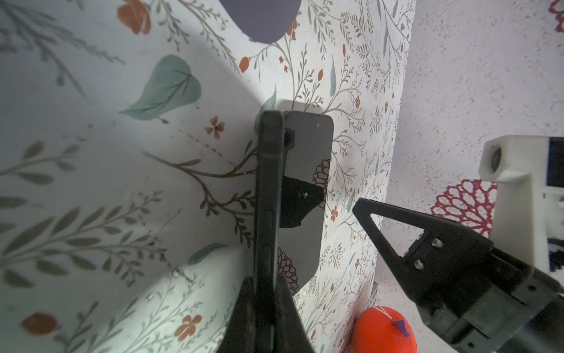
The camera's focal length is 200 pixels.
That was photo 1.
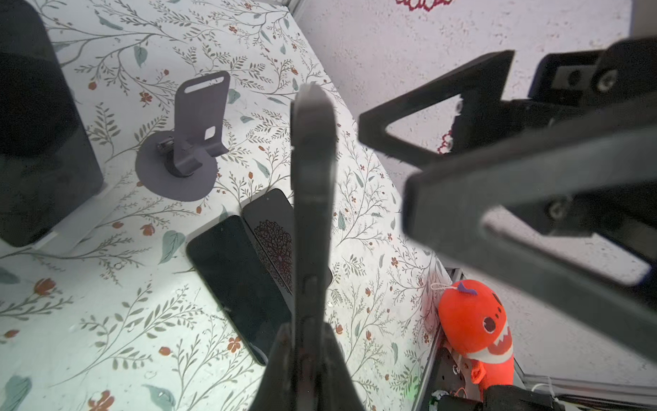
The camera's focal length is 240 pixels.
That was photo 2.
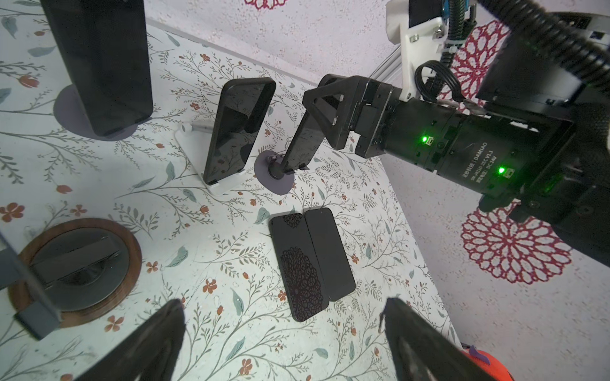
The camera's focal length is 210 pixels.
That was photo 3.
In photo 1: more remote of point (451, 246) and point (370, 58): point (370, 58)
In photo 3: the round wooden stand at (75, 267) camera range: 16 centimetres
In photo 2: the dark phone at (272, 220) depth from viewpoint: 31 centimetres
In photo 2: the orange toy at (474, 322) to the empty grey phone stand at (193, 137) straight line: 48 centimetres
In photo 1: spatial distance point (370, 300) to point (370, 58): 48 centimetres
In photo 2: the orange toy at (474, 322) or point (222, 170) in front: point (222, 170)
